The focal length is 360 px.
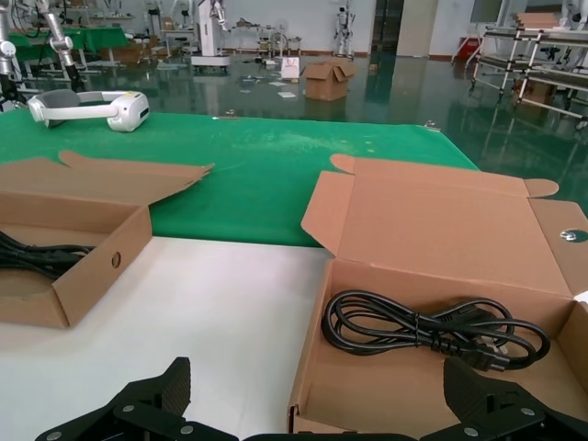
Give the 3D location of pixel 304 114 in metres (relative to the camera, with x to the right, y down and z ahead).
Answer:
(0.104, -1.254, 4.196)

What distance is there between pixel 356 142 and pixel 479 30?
7.279 meters

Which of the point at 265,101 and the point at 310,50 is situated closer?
the point at 265,101

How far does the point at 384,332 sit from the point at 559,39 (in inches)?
216.92

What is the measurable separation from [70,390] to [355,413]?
9.23 inches

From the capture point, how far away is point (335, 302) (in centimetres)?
33.4

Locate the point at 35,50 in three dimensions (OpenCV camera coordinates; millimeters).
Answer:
(-3790, -2504, 5181)

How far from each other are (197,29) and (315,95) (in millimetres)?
3350

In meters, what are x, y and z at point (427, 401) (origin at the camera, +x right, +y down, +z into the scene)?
(0.108, 0.147, 0.293)

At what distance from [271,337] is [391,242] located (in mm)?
164

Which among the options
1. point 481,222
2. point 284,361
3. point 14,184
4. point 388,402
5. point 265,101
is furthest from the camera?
point 265,101

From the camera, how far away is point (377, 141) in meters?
0.877

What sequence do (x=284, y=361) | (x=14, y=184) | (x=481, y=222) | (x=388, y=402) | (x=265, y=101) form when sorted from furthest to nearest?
(x=265, y=101) > (x=14, y=184) > (x=481, y=222) > (x=284, y=361) > (x=388, y=402)

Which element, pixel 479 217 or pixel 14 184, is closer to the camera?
pixel 479 217

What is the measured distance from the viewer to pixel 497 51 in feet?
18.317

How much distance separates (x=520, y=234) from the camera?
0.409 m

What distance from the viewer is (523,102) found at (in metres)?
4.942

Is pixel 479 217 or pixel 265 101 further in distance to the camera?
pixel 265 101

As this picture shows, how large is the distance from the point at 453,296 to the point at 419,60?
7.674 meters

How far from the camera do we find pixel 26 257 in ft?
1.340

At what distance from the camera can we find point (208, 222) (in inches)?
20.50

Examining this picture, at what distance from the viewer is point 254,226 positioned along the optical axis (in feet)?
1.693

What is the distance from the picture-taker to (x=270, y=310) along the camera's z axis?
385mm
